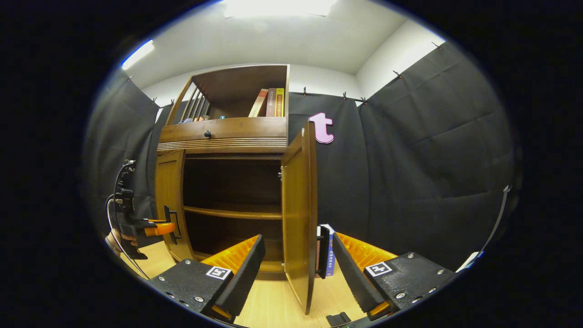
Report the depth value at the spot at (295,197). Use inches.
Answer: That's 11.5 in.
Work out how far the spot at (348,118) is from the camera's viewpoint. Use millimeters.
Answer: Depth: 1146 mm.
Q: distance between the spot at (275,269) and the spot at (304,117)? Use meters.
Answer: roughly 1.158 m
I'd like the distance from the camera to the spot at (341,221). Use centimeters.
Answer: Maybe 98.8 cm.
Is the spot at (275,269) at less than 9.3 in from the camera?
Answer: no
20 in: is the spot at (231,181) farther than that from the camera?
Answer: yes
